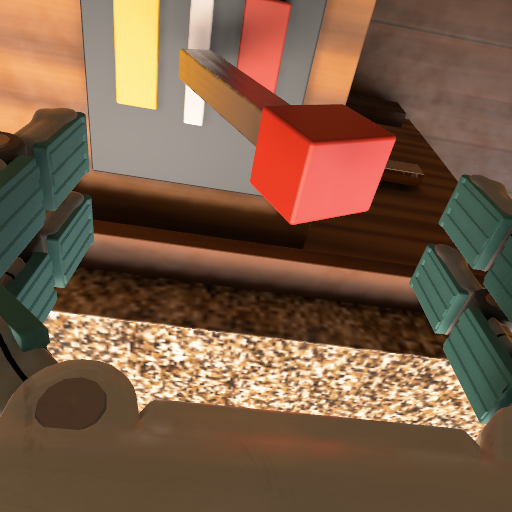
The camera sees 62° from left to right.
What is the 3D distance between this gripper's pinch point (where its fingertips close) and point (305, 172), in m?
0.04

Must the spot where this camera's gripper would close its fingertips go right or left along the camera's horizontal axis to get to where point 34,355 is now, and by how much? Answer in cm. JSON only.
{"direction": "left", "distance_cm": 3.6}

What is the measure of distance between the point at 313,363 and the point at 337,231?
28.2 centimetres

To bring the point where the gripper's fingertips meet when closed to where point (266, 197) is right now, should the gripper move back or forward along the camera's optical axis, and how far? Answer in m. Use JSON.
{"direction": "forward", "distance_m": 0.054}

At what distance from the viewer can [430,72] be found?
1129mm

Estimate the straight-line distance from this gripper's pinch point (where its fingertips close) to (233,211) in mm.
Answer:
260

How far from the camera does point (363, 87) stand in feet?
3.79

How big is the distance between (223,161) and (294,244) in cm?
11.4

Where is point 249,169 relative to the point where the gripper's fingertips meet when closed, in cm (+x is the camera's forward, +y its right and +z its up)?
(22.4, -1.0, 5.9)

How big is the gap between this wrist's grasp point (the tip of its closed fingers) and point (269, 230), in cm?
27.1

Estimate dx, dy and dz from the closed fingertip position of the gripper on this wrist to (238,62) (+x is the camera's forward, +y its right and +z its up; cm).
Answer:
(16.8, -1.7, 12.7)

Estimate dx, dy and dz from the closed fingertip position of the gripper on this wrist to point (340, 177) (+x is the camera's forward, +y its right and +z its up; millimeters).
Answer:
(37, 32, 18)

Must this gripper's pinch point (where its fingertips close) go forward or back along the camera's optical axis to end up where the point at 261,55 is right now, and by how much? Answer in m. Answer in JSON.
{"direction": "forward", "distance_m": 0.164}

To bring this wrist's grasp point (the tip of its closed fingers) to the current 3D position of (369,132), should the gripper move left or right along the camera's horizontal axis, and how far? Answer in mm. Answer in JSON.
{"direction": "right", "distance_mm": 45}

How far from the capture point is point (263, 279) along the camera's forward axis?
1.261 feet

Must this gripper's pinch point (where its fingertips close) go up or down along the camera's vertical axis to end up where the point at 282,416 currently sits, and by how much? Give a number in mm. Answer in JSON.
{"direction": "down", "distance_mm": 38}

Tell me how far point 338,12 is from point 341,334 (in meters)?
0.25

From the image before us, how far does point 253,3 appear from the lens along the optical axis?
292mm

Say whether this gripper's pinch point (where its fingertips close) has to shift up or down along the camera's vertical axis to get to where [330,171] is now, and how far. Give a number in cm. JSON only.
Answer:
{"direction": "up", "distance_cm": 1.9}

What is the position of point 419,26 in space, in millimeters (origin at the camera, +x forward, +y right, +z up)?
(1063, 408, 573)
